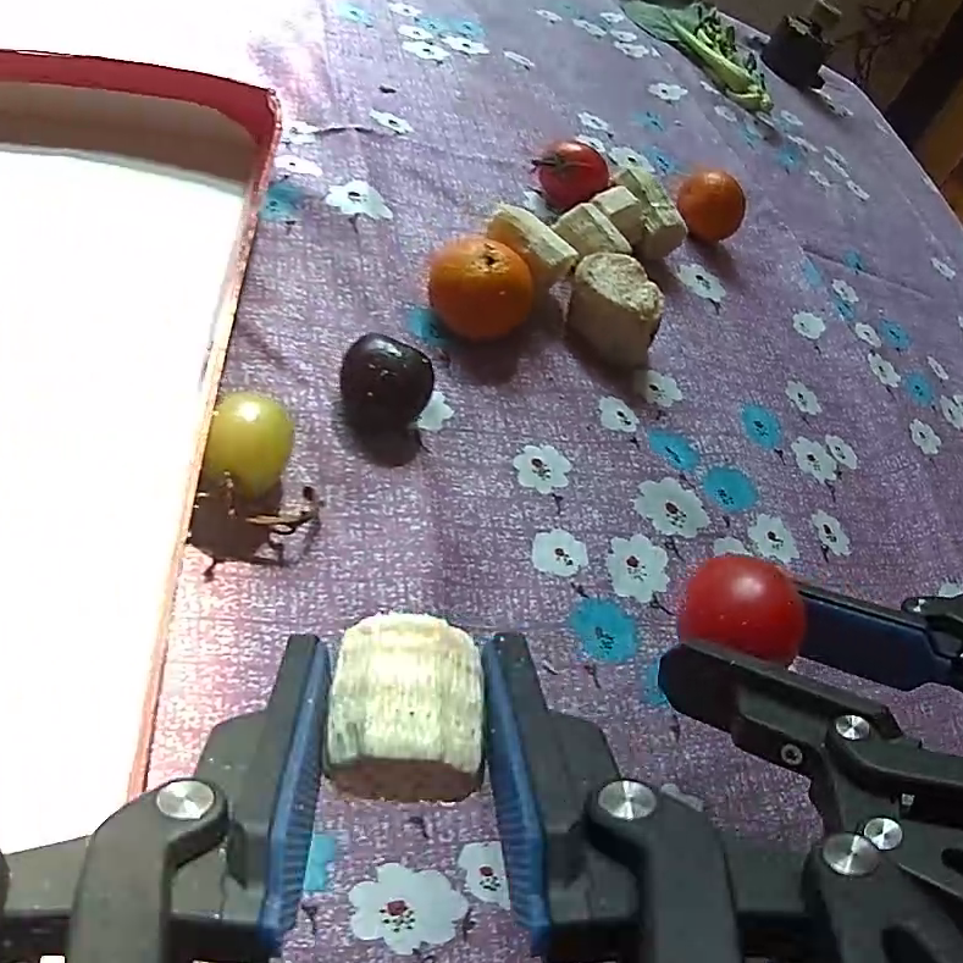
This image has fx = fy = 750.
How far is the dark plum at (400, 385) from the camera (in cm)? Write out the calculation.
Physical span ≈ 2.8 cm
Edges: (339, 385), (435, 385)
Span in the image = 435 - 339 = 96 px
Depth = focal length * physical span / span in the image = 750 * 2.8 / 96 = 21.9 cm
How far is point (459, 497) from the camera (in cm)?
22.3
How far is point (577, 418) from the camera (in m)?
0.253
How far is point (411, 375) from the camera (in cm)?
21.8
